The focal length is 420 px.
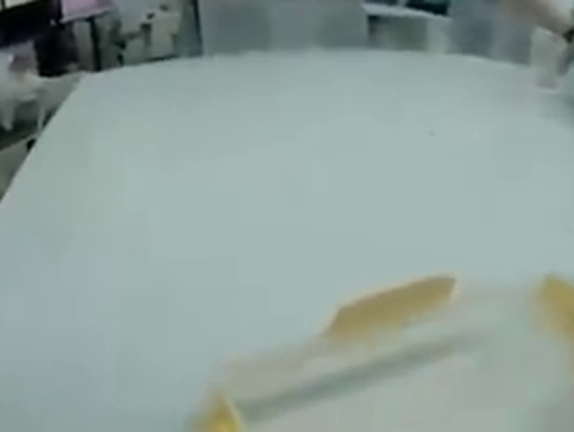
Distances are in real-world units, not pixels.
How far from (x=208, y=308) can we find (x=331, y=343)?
0.250ft

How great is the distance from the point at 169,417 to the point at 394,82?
27.65 inches

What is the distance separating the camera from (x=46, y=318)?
0.764 feet

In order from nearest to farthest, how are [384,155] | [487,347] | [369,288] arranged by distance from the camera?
1. [487,347]
2. [369,288]
3. [384,155]

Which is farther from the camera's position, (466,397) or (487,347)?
(487,347)

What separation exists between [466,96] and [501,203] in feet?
1.339

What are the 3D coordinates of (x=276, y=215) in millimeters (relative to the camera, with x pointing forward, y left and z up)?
(331, 8, 1)

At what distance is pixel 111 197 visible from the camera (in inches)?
14.30

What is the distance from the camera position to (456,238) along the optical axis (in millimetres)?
307

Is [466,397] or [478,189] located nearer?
[466,397]

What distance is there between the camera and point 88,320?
0.761 ft

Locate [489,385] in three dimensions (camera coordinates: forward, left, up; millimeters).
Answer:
(191, -109, -84)

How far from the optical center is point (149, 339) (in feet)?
0.725

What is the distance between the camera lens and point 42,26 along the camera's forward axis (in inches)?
125.35

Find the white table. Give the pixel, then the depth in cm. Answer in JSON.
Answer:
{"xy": [206, 177], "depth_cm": 39.0}

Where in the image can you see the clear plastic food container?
(412, 405)

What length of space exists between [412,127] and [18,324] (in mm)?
476

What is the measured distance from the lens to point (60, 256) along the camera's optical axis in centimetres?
28.8

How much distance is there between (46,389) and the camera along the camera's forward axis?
0.610 ft
